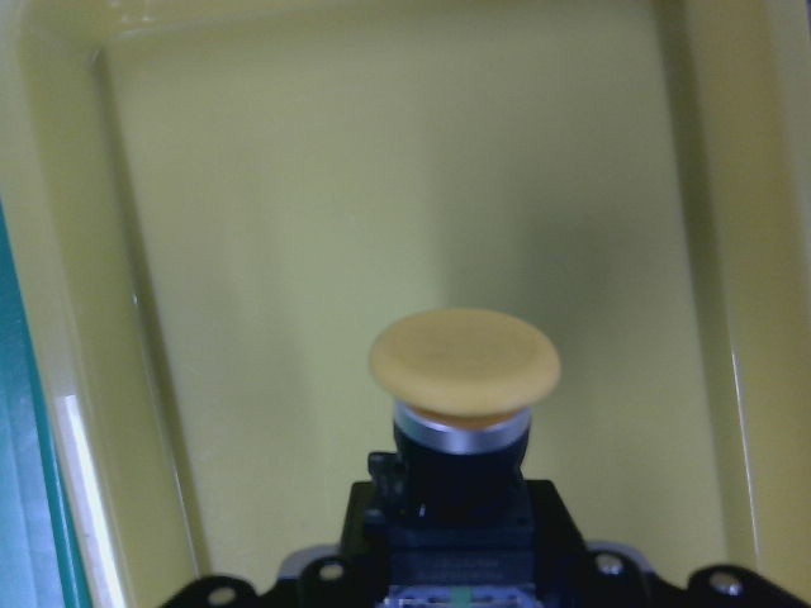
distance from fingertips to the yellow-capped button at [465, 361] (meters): 0.052
